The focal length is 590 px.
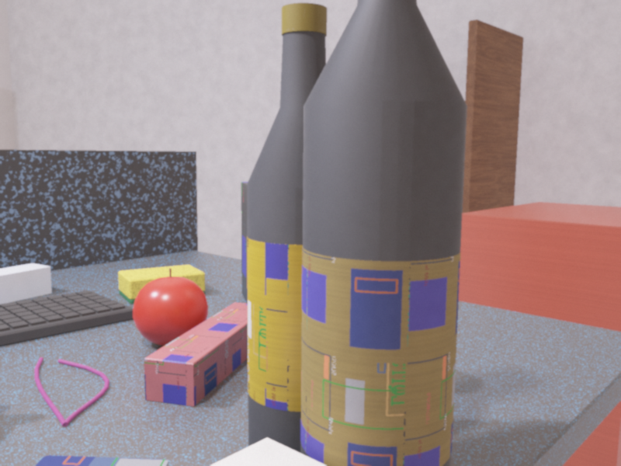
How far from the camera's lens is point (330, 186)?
0.29 m

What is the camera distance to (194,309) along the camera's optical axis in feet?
2.01

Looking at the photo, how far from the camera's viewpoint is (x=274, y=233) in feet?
1.22

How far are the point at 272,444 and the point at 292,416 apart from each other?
0.175ft

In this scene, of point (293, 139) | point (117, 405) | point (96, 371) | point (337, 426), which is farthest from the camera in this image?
point (96, 371)

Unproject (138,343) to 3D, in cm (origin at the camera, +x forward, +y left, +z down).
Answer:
(63.8, 18.7, 12.0)

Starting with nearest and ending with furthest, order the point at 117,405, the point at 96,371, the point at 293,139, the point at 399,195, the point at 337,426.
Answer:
the point at 399,195
the point at 337,426
the point at 293,139
the point at 117,405
the point at 96,371

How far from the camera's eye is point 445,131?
0.29 m

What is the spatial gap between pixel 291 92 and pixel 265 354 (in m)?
0.17

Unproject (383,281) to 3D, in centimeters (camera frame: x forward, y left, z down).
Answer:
(29.0, -3.6, 2.4)

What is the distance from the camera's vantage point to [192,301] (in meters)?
0.61

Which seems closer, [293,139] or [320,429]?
[320,429]

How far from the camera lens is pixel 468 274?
1734 millimetres

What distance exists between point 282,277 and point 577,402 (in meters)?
0.30

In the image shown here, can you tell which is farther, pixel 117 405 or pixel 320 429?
pixel 117 405

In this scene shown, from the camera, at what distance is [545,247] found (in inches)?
62.05

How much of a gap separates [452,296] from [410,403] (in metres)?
0.06

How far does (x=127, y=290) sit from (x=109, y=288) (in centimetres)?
10.1

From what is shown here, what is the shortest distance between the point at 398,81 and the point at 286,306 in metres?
0.16

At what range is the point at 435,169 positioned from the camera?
288 mm

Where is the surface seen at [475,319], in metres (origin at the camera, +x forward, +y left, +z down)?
(0.744, -0.209, 0.110)

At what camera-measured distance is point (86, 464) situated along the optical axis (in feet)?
1.28

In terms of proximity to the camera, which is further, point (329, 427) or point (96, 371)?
point (96, 371)
